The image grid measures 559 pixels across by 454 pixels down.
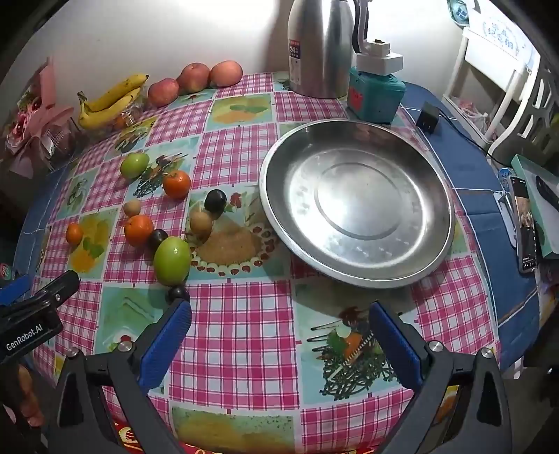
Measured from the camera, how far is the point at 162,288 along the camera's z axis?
0.683 feet

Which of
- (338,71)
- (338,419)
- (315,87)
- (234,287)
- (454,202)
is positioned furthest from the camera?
(315,87)

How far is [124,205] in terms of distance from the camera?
0.26 metres

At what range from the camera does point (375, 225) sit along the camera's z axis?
226 millimetres

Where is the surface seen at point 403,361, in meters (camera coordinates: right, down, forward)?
(0.049, 0.047, 0.063)

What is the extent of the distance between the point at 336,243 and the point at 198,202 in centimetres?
17.2

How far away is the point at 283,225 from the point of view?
20.4 cm

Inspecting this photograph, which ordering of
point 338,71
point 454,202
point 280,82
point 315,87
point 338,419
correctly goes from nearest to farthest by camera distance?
1. point 338,419
2. point 454,202
3. point 338,71
4. point 315,87
5. point 280,82

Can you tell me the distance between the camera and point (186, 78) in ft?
1.16

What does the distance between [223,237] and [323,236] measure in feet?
0.35

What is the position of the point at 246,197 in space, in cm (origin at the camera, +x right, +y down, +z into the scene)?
(-3.8, -5.1, 25.0)

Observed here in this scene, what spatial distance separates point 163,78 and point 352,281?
620 mm

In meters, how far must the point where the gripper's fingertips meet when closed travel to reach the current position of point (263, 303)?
0.07

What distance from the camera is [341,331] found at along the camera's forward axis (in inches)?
6.88

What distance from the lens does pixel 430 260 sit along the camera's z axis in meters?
0.17

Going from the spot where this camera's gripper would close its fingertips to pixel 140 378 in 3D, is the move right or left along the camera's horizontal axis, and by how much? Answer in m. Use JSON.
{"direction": "left", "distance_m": 0.048}

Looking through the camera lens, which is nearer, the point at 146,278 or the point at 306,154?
the point at 146,278

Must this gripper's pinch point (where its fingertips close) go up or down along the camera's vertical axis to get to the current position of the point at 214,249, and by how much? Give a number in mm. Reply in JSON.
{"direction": "up", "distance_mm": 26}

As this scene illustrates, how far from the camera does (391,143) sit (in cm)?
25.3

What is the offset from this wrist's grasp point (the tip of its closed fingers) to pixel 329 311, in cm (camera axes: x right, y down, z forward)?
(4.6, 2.9, 5.8)

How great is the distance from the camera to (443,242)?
17.9 cm

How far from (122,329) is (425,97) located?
2.514 ft

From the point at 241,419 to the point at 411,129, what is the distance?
1.598 feet

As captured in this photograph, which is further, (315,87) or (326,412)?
(315,87)

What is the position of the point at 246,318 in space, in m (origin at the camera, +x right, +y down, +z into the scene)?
(-0.030, 0.073, 0.190)

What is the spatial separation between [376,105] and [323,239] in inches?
9.63
